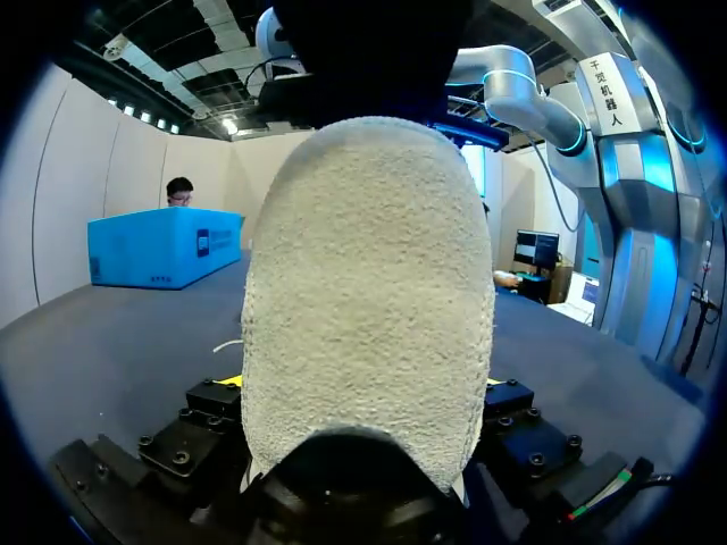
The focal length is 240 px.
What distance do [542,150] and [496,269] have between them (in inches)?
79.65

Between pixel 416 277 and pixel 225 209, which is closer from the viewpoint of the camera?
pixel 416 277

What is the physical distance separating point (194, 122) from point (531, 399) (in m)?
6.507

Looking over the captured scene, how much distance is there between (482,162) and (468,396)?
1913 millimetres

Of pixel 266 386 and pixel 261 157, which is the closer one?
pixel 266 386

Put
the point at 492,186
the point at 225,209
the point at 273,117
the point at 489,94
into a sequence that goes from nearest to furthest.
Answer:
the point at 273,117, the point at 489,94, the point at 492,186, the point at 225,209

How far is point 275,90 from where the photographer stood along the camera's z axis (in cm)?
8.4

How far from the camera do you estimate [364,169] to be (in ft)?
0.187

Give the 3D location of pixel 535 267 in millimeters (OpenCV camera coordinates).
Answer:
(1832, -113, 2045)

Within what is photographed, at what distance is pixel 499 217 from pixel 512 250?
0.459 m

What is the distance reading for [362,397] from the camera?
49mm

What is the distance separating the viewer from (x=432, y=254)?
0.054 m

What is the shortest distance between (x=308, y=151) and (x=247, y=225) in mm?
2651

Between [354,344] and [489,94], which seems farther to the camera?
[489,94]

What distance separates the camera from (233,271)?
489 mm

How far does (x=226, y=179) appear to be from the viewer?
2257 millimetres

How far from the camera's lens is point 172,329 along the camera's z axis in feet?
0.631

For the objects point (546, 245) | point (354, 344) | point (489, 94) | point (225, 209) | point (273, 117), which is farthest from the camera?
point (225, 209)

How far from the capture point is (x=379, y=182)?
5.6cm

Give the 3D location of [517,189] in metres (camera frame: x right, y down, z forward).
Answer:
(1.833, -1.047, 2.249)

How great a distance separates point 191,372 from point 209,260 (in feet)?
1.263

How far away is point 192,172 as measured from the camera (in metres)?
1.894

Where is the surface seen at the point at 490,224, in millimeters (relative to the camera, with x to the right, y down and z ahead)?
(1340, -561, 2203)
